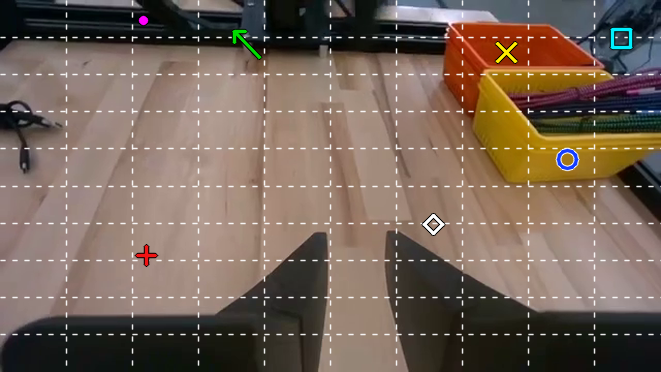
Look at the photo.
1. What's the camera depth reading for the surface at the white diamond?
Around 30.2 centimetres.
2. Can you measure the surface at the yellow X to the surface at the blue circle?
About 21.9 centimetres apart.
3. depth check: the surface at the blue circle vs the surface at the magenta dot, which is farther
The surface at the magenta dot is more distant.
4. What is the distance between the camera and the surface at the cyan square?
Looks like 230.8 centimetres.
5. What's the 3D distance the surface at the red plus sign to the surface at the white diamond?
Close to 24.1 centimetres.
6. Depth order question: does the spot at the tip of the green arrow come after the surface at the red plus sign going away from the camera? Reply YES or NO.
YES
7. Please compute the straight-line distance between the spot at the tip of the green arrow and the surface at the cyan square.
roughly 296.2 centimetres
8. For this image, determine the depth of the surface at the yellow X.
Roughly 46.0 centimetres from the viewpoint.
